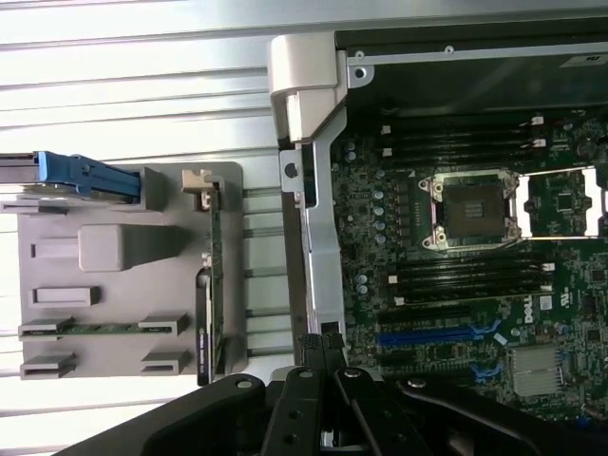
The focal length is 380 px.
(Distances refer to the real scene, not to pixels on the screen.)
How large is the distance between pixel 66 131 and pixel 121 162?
0.211ft

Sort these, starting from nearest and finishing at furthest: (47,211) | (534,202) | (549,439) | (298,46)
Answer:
(549,439), (298,46), (47,211), (534,202)

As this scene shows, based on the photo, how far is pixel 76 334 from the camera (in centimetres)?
33.6

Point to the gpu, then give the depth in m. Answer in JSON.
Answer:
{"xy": [210, 294], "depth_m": 0.290}

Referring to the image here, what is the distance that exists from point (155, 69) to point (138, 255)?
213mm

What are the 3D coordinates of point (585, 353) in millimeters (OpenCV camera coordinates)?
(277, 119, 362)

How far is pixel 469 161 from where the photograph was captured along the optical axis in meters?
0.354

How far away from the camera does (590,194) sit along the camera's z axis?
0.311 m

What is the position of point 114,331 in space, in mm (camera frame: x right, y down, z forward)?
(-174, 91, 342)

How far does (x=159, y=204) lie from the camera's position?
0.351m

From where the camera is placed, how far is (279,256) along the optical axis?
37.1 cm

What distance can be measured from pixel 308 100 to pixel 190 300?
0.241 metres

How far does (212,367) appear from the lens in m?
0.294

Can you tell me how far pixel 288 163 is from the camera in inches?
8.56

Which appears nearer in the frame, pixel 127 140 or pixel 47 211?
pixel 47 211

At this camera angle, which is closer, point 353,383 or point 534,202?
point 353,383

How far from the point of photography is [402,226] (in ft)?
1.149

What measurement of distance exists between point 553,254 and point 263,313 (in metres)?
0.289
